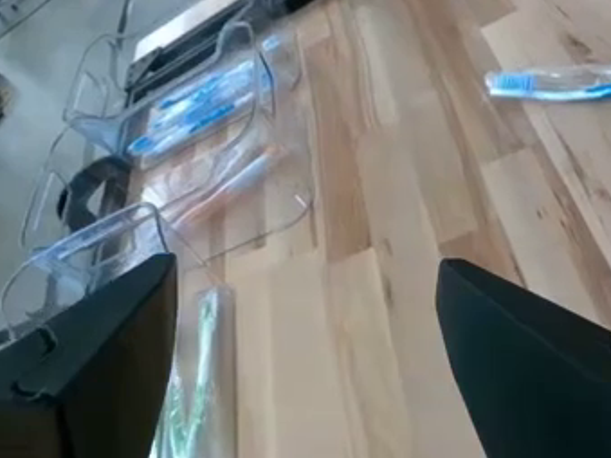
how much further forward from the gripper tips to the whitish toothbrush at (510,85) 34.4 cm
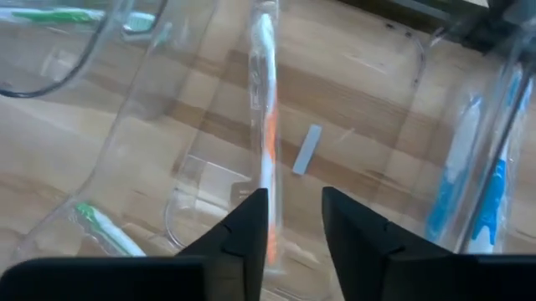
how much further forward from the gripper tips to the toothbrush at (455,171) 8.2 cm
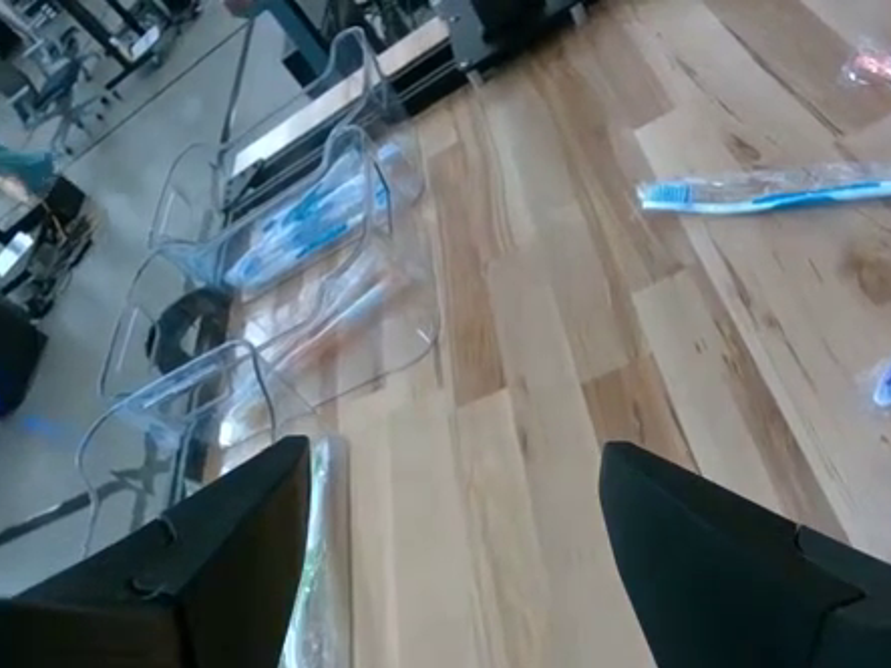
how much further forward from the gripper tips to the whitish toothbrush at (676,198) 33.0 cm
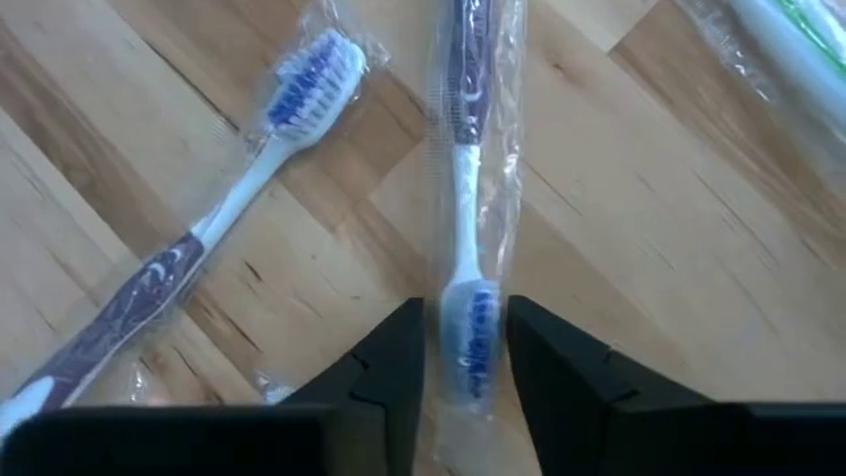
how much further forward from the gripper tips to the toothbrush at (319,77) 1.8 cm
